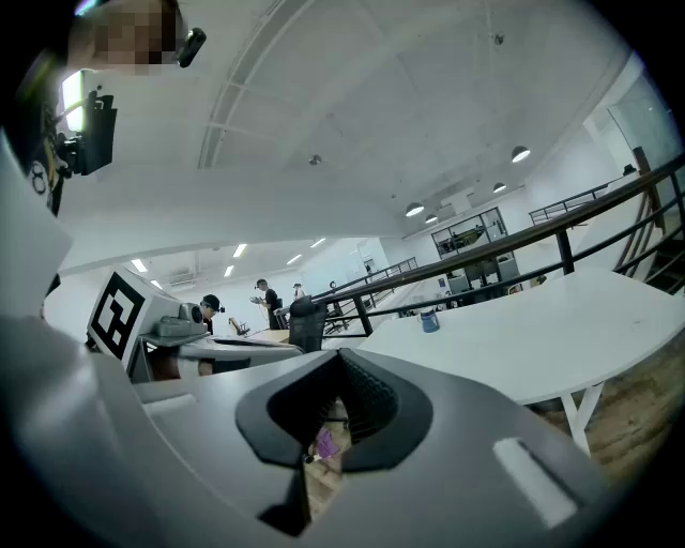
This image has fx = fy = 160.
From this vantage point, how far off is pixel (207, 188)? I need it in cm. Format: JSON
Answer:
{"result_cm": 183}
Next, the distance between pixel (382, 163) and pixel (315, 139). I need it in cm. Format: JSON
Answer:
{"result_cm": 172}
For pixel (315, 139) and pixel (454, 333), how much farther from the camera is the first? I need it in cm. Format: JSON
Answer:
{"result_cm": 173}
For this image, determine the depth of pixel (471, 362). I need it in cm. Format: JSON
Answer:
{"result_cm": 35}
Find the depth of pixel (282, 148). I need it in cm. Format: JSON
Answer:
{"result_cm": 214}
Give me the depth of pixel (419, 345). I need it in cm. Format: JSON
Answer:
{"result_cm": 58}
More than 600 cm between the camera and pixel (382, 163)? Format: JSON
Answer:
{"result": false}
